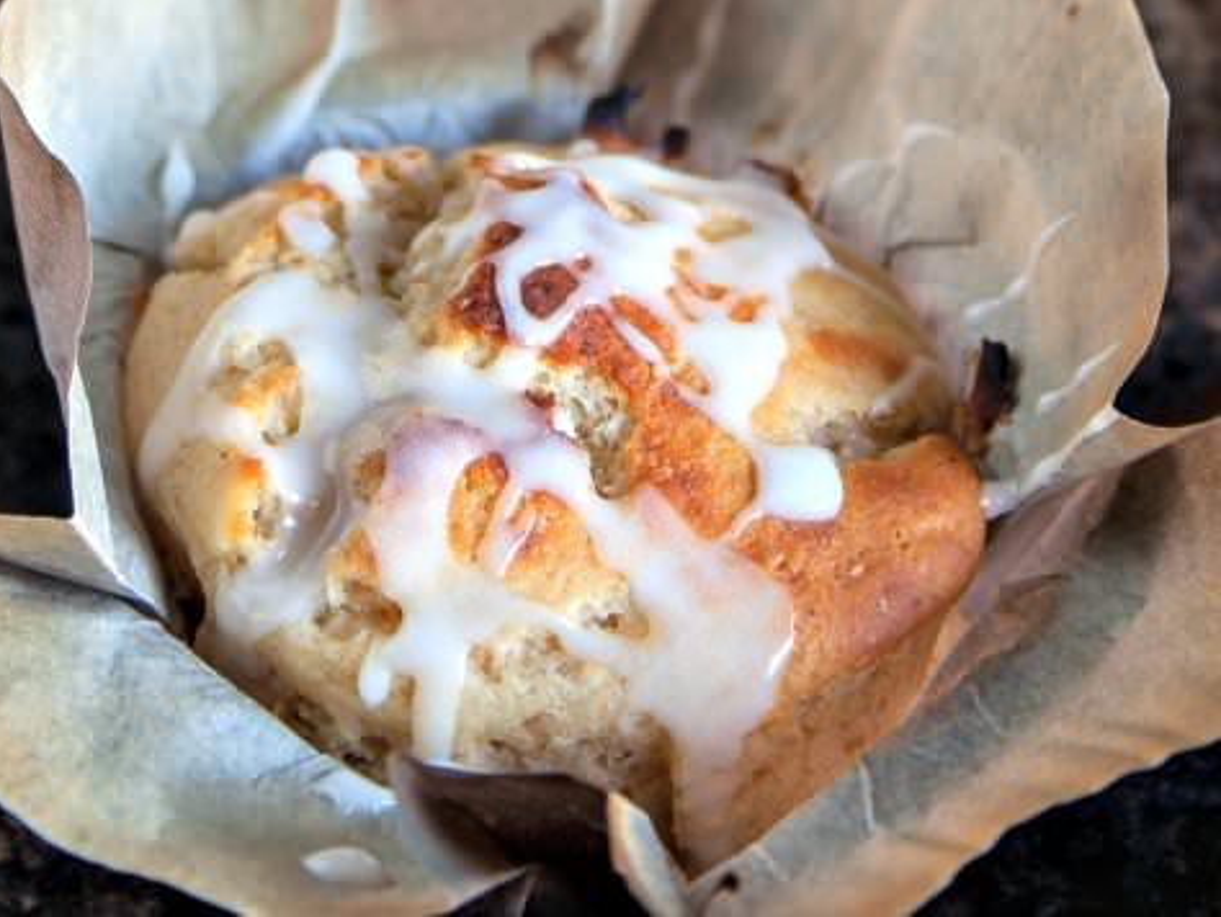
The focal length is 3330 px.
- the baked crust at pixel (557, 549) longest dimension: 7 cm
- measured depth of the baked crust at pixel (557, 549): 27 cm
